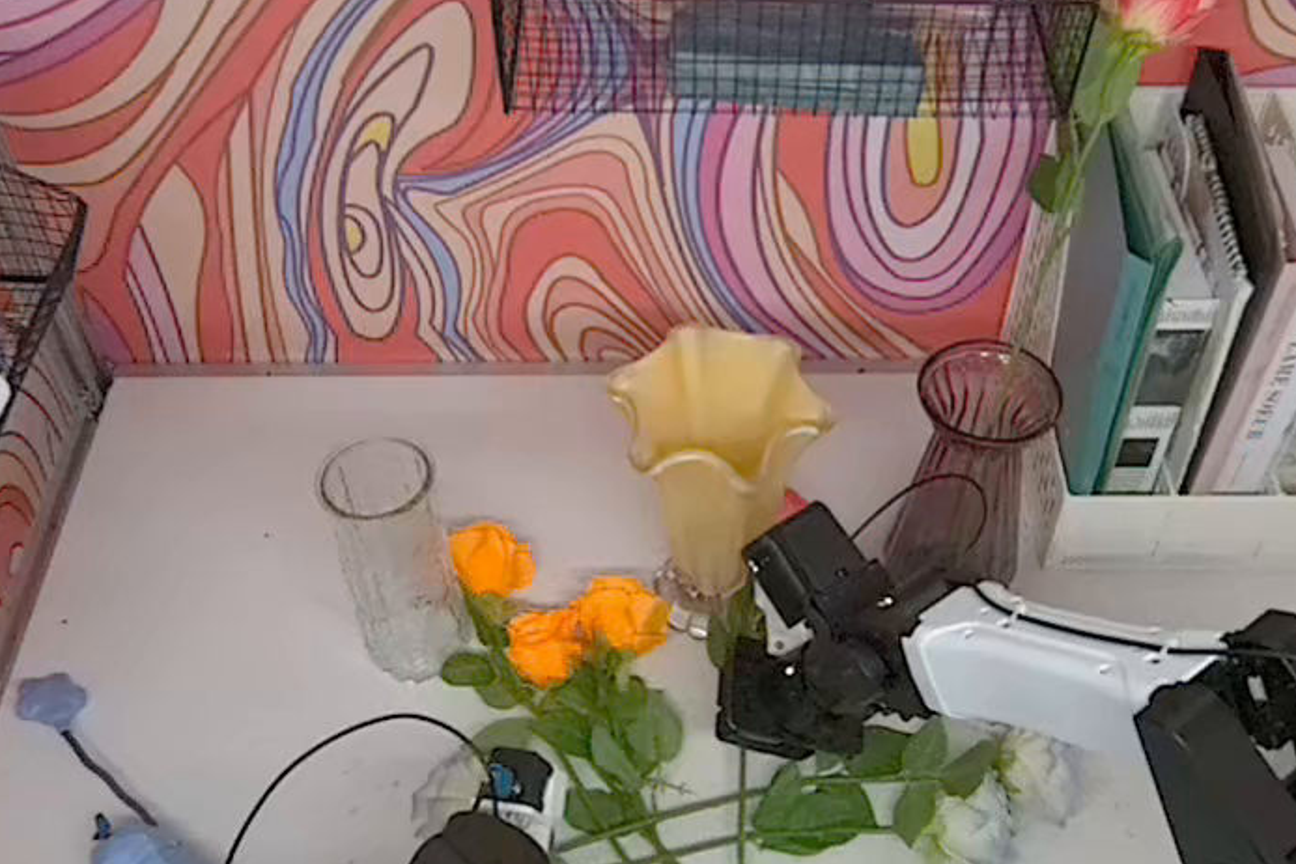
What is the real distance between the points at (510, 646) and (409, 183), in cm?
39.9
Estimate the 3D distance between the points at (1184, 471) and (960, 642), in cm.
40.9
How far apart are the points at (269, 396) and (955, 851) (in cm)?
73.1
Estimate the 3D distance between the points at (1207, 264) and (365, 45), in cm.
63.1
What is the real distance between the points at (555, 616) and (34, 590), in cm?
44.7
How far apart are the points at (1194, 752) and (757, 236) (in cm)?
71.8
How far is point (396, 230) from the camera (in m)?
1.16
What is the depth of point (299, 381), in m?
1.24
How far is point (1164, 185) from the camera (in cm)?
99.8
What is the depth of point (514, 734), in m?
0.98
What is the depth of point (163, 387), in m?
1.25
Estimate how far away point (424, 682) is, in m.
1.02
